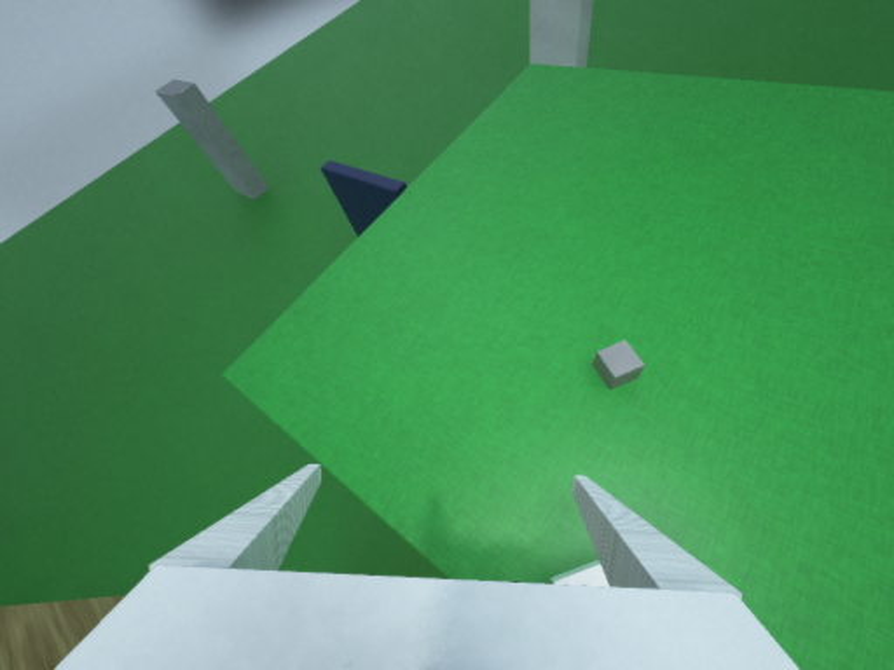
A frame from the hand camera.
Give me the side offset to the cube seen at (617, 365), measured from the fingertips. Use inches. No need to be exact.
6 inches right
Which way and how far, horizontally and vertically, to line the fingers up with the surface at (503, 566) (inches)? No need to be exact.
2 inches right, 7 inches down
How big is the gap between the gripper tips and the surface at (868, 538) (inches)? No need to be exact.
14 inches
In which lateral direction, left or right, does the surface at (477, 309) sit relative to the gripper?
right
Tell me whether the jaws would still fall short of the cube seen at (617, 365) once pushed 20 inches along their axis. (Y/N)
N
